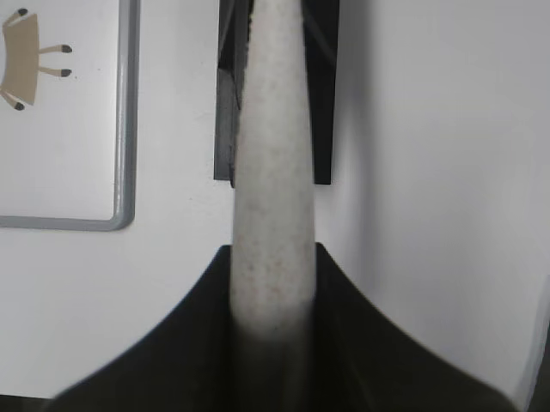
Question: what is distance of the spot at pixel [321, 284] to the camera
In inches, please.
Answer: Approx. 3.7 in

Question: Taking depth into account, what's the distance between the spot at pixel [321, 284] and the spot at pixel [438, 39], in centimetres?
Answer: Approx. 23.5 cm

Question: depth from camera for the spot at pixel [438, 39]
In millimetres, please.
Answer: Approx. 274 mm

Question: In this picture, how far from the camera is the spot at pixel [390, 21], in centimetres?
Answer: Approx. 27.5 cm

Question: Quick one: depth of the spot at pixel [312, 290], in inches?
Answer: Approx. 3.7 in

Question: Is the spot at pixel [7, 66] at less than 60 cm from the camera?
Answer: Yes

